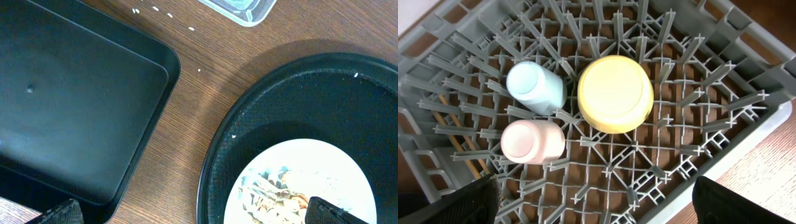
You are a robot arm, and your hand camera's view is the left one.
Q1. From the camera, how far is the shallow black tray at x=54, y=92? Give it in inches. Format: JSON
A1. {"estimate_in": 9.6}

Q2. How much left-right adjustment before the fingers are lined up with the plate at x=338, y=171? Give it in inches. Format: JSON Positive means right.
A2. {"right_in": 6.9}

Q3. So how far away from us is the plate at x=338, y=171 in this picture? Give it in inches. Format: JSON
A3. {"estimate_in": 11.1}

Q4. With respect to the gripper, is the shallow black tray at x=54, y=92 located on the left or on the right? Format: JSON
A4. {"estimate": "left"}

